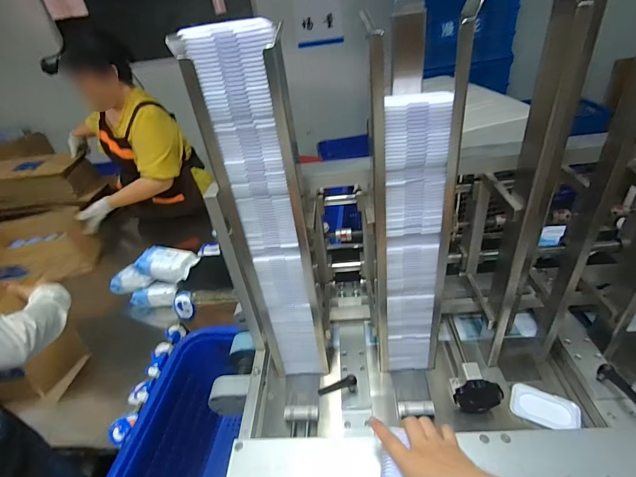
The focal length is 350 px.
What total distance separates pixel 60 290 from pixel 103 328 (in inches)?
9.22

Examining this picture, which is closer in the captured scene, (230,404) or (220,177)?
(220,177)

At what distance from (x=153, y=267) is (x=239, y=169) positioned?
79.3 centimetres

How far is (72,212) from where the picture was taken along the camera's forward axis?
1.333 metres

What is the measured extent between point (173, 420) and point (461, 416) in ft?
2.478

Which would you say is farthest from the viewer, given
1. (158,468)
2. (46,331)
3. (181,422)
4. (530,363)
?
(181,422)

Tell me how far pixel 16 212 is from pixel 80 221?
0.643 meters

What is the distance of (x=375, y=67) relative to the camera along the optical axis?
371 millimetres

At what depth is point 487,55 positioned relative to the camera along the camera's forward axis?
2292 mm

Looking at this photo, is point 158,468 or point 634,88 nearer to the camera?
point 634,88

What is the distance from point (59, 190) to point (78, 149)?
219mm

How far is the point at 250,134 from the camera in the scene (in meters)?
0.423

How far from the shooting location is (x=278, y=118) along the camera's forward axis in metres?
0.403

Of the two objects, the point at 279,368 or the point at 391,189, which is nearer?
the point at 391,189

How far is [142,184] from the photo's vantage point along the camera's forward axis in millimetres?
1400

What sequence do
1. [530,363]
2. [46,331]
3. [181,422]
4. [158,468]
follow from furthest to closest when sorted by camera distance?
[181,422] > [158,468] > [46,331] > [530,363]

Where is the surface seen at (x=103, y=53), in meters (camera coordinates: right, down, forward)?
(-0.797, -0.688, 1.309)

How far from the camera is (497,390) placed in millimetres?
561

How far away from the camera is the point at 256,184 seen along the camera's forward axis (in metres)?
0.458

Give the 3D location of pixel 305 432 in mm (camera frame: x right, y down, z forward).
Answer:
(-21, 327, 596)

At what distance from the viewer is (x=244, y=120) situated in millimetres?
411

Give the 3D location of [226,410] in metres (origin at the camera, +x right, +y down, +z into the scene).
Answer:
(-0.180, 0.338, 0.693)

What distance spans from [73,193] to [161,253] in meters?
0.947
